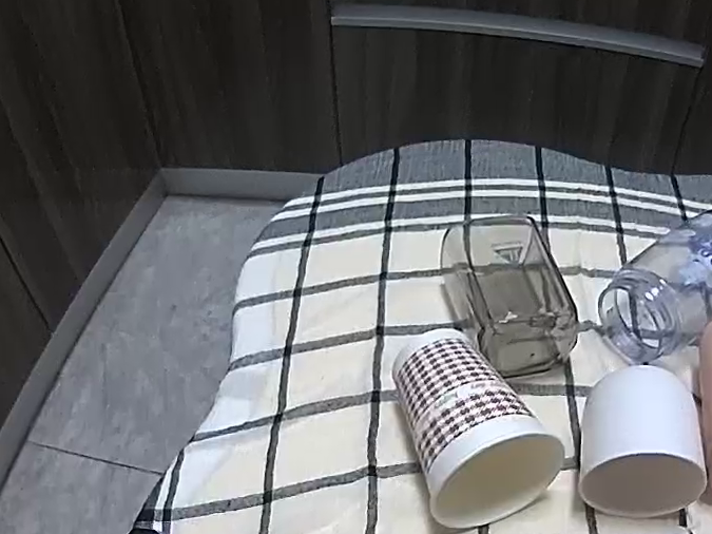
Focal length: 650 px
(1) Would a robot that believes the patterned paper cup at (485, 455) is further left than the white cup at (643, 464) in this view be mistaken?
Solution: no
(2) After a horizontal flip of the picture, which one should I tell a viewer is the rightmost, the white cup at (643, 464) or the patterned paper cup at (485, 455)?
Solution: the patterned paper cup
